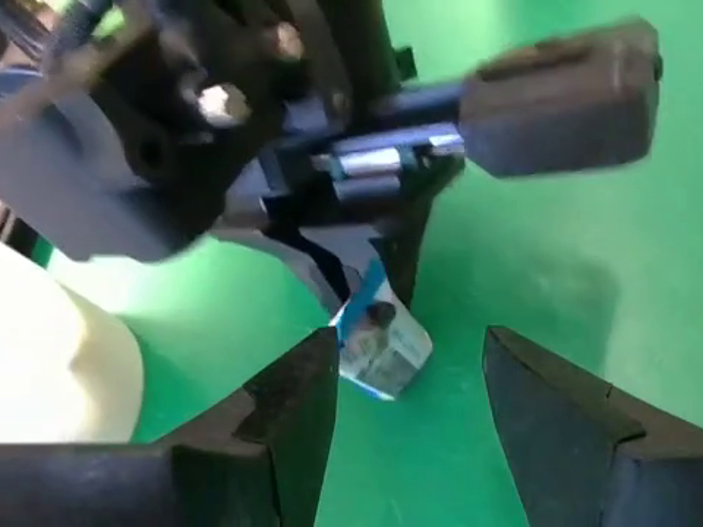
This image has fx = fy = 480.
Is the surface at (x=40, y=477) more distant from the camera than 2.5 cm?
yes
